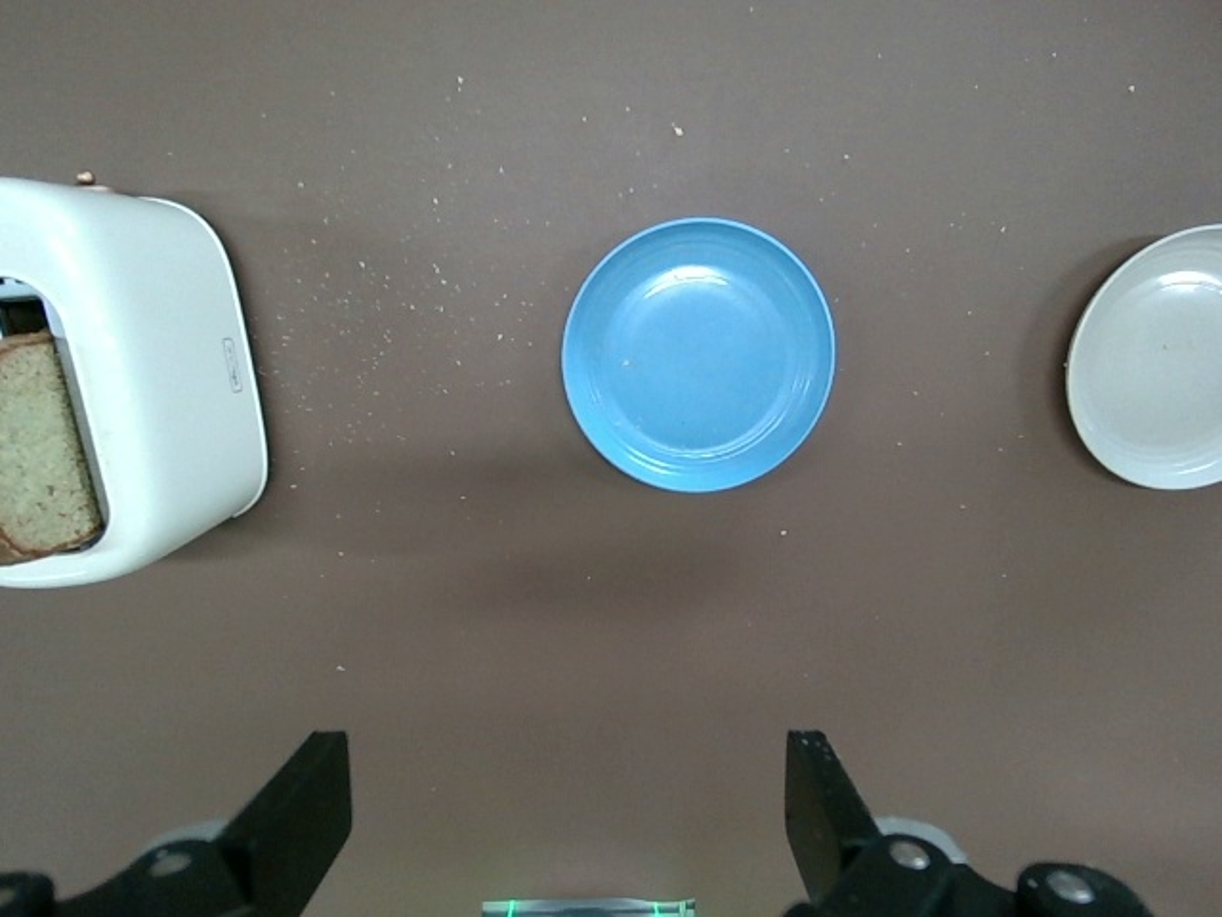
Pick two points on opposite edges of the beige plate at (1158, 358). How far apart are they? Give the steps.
Actual span ≈ 17.9 cm
Edges: (1142, 251), (1142, 486)
Span in the image = 486 − 251 = 235 px
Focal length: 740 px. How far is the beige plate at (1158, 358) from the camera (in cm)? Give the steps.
Distance = focal length × actual span ÷ span in the image = 740 × 17.9 ÷ 235 = 56.4 cm
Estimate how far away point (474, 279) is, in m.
0.543
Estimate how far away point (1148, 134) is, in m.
0.533
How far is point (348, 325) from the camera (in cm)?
54.8
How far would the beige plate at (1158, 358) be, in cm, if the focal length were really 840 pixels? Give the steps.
Distance = focal length × actual span ÷ span in the image = 840 × 17.9 ÷ 235 = 64.0 cm
